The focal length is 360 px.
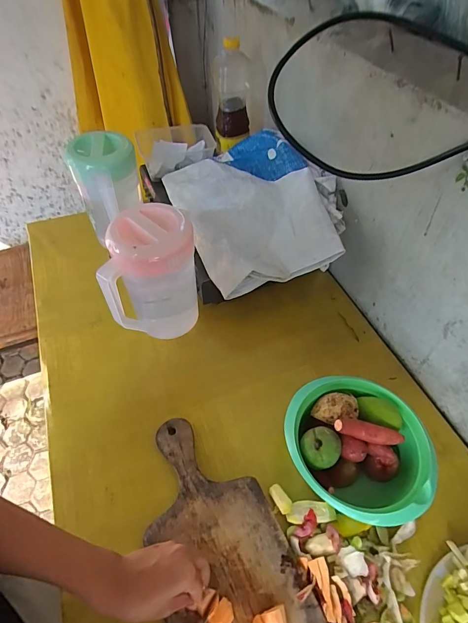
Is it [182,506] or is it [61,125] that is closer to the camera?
[182,506]

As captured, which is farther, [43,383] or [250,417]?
[43,383]

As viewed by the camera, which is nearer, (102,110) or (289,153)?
(289,153)

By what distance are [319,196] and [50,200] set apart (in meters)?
0.980

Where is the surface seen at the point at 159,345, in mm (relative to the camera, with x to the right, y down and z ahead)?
(-138, 63, 673)

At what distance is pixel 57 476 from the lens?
53.7cm

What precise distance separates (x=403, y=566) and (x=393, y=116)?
1.905 feet

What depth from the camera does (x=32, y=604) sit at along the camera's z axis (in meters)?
0.356

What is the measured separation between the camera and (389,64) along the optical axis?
1.582 ft

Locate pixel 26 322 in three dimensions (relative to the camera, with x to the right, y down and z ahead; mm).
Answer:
(-595, 30, 1039)

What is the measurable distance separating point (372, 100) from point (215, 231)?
0.316m

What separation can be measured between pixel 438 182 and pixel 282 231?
0.878 ft

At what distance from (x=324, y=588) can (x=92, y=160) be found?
0.747 metres

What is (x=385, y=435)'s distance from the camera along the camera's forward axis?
47.9cm

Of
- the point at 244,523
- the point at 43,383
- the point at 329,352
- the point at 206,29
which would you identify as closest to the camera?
the point at 244,523

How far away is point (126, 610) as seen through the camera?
0.351 meters

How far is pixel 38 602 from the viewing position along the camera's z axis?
0.364 metres

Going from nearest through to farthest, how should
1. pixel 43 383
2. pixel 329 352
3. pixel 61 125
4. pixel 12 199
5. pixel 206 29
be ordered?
pixel 329 352 → pixel 206 29 → pixel 61 125 → pixel 12 199 → pixel 43 383

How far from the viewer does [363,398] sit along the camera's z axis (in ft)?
1.712

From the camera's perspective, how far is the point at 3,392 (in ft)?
4.797

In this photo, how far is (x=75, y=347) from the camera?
0.668 meters

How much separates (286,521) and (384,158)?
1.753ft

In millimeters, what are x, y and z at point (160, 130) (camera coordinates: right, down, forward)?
(-170, -418, 837)
